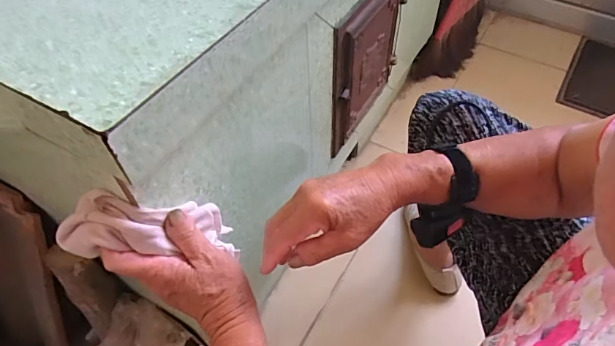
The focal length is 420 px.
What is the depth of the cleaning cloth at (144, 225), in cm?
38.1
